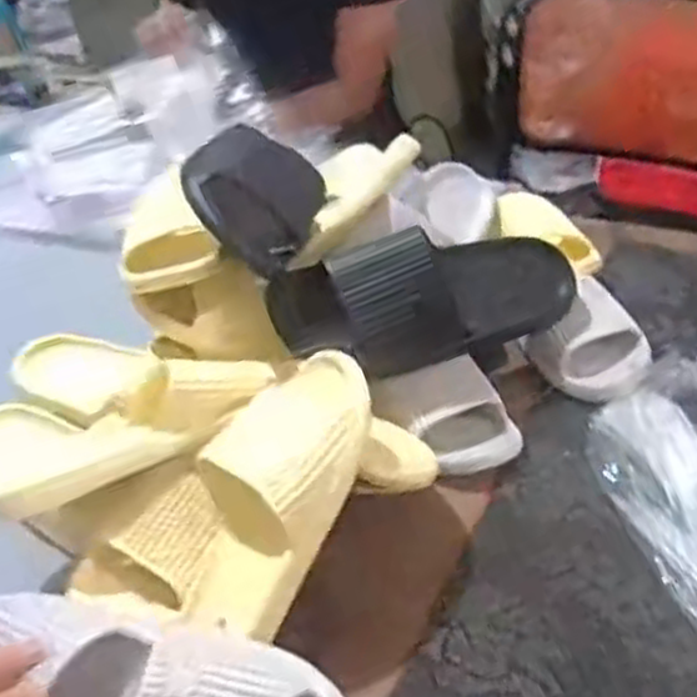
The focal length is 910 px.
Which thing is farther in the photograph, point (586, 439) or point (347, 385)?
point (586, 439)

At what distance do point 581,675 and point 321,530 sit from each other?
0.671ft

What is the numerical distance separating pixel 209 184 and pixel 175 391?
0.558ft

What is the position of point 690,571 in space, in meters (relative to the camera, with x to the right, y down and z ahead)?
(0.251, 0.164, 0.648)

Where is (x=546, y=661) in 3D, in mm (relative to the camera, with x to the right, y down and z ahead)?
(137, 217, 614)

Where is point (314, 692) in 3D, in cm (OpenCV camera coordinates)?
(-2.0, 20.3, 53.1)

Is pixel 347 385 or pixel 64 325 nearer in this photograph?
pixel 347 385

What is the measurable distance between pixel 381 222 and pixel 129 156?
1.503ft

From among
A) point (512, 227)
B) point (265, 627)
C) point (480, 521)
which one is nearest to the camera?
point (265, 627)

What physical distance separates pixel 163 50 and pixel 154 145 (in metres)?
0.197

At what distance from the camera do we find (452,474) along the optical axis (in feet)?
2.488

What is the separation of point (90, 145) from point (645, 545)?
80.7 cm

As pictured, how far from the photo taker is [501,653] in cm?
62.1

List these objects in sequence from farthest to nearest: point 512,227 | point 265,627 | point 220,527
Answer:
point 512,227
point 220,527
point 265,627

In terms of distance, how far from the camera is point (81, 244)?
45.05 inches

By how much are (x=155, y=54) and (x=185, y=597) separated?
0.861m

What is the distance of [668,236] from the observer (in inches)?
42.79

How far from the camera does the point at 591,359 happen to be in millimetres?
833

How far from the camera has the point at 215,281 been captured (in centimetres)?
79.3

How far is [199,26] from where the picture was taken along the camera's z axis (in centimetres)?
128.1

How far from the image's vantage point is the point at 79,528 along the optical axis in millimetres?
735

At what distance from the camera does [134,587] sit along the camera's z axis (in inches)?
26.88
